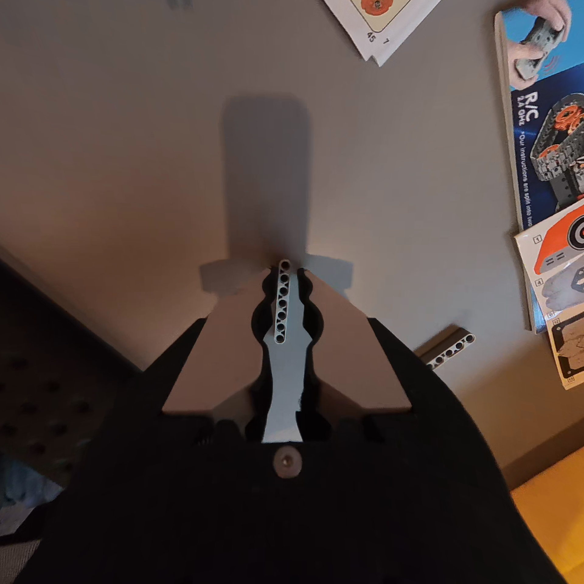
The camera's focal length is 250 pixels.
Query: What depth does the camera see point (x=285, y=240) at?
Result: 15.2 cm
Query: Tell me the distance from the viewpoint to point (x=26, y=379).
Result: 14.7 cm
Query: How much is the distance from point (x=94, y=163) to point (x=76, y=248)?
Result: 5.2 cm
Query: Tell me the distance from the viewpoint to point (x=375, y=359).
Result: 7.8 cm
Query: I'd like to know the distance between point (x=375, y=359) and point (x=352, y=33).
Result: 16.0 cm
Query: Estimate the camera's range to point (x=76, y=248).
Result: 14.9 cm
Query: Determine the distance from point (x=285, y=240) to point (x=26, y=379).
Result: 17.7 cm
